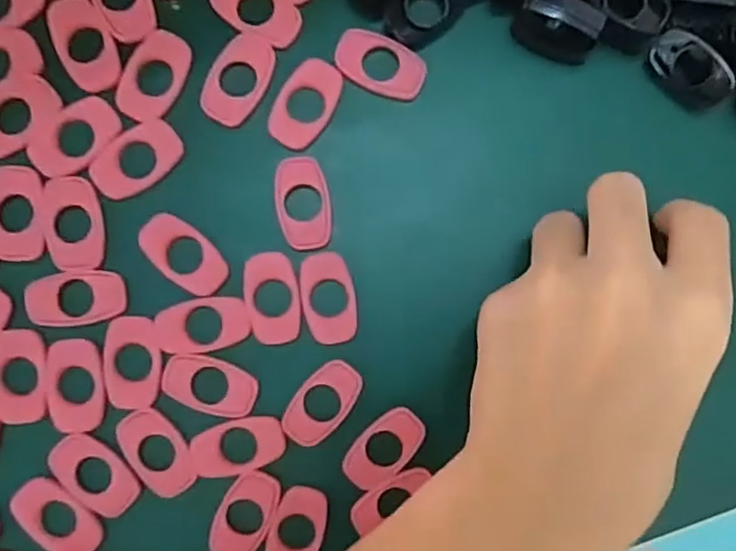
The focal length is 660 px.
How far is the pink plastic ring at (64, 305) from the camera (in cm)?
22.6
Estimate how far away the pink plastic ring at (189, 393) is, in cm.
23.0
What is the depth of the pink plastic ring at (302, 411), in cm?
23.3
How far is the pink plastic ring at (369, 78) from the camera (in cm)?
23.4
